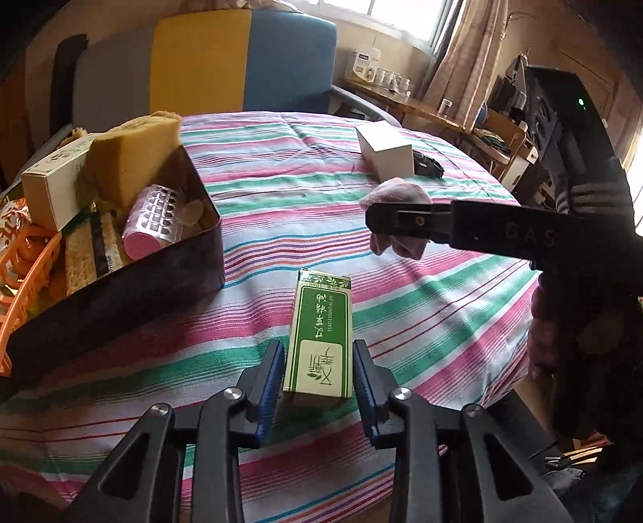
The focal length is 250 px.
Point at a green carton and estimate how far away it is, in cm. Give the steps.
Pixel: (320, 322)
Endpoints: (291, 330), (352, 338)
Apparent size = √((352 − 291)² + (338 − 330)²) = 62 px
True size ≈ 2.9 cm
Depth = focal length × true size ÷ apparent size = 250 × 2.9 ÷ 62 = 11.7 cm
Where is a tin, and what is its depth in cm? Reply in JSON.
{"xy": [121, 298], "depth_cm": 9.7}
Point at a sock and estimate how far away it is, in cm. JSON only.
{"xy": [397, 193], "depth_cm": 13.6}
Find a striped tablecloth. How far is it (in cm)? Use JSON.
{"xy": [281, 193], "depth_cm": 23.4}
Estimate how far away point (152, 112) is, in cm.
60.4
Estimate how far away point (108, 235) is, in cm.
12.4
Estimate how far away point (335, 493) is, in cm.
9.4
